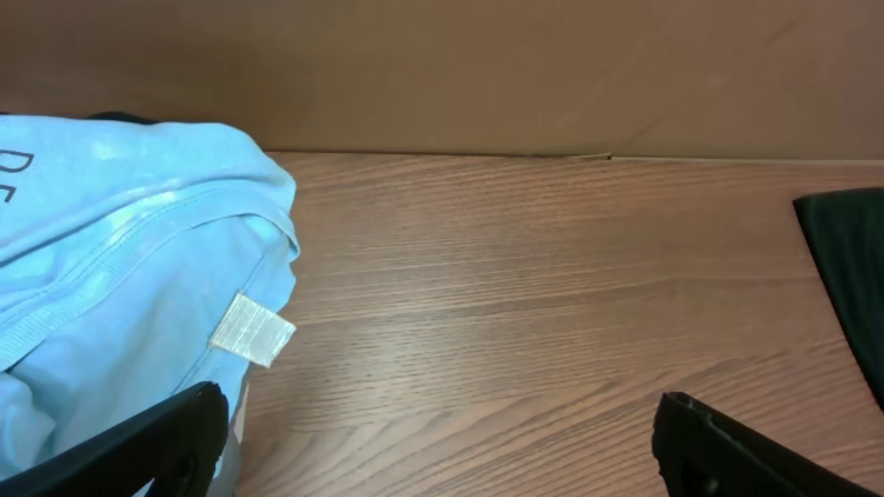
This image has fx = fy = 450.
end effector tip to the small white tag located at 254,332 distance (millimeters):
167
end effector tip to the light blue T-shirt located at 125,276 distance (millimeters):
187
